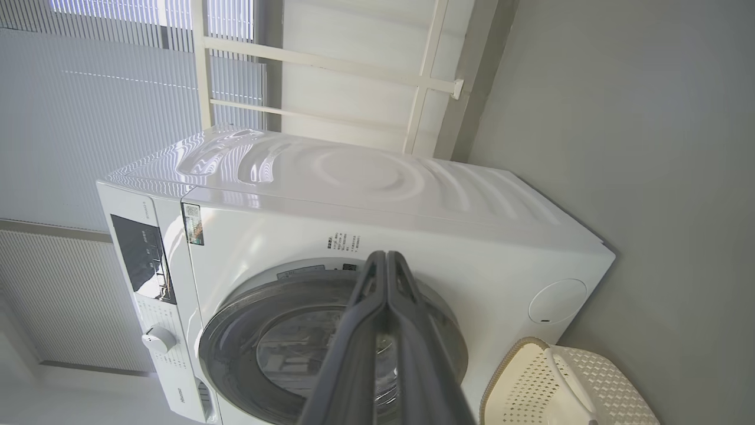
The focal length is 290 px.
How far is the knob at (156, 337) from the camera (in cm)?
51.2
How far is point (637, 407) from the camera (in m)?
0.393
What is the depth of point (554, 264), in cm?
48.0
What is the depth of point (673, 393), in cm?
37.9
